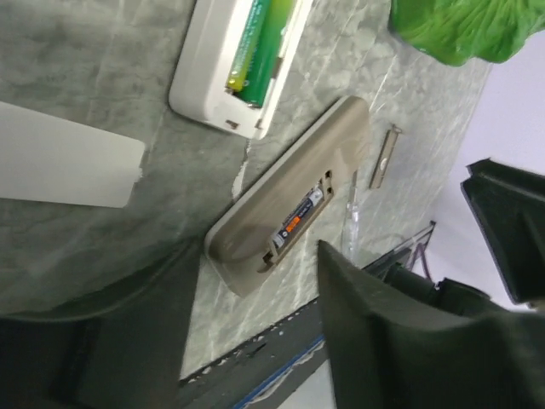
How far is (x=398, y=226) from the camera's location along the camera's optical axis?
1.508 feet

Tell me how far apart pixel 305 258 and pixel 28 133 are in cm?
20.1

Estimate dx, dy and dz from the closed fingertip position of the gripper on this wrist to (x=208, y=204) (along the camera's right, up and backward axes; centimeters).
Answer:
(-2.3, 1.9, -0.1)

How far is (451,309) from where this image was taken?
401 mm

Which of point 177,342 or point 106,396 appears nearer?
point 106,396

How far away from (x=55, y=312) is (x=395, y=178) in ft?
1.140

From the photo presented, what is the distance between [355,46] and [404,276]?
1.138ft

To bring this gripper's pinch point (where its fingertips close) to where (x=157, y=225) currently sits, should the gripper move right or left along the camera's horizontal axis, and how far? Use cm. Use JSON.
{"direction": "left", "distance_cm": 3.9}

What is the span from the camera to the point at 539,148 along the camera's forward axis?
58.3cm

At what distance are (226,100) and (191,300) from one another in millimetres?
78

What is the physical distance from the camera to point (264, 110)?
12.5 cm

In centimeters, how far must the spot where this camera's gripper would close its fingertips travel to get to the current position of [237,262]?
1.3

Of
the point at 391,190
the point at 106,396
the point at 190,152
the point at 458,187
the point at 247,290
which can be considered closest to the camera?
the point at 106,396

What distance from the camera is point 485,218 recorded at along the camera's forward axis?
0.209m

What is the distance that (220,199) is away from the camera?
0.511 ft

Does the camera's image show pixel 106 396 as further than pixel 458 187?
No

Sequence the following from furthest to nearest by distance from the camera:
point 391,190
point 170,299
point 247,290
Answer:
point 391,190 > point 247,290 > point 170,299

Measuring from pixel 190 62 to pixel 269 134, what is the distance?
6.6 centimetres

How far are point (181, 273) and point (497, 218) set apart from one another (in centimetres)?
19.4

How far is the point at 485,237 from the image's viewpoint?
212mm

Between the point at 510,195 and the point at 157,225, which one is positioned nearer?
the point at 157,225

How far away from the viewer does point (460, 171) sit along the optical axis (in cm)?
65.9

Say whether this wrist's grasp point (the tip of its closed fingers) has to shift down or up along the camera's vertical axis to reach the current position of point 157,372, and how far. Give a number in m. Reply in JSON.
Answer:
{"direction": "down", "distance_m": 0.030}

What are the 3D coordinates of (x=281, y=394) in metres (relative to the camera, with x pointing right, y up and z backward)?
(0.010, -0.181, -0.318)

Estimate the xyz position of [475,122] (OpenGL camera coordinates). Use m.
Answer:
(0.393, 0.162, -0.635)

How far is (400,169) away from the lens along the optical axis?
36.6cm

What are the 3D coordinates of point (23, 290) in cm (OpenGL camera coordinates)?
(-7.6, -2.6, -10.1)
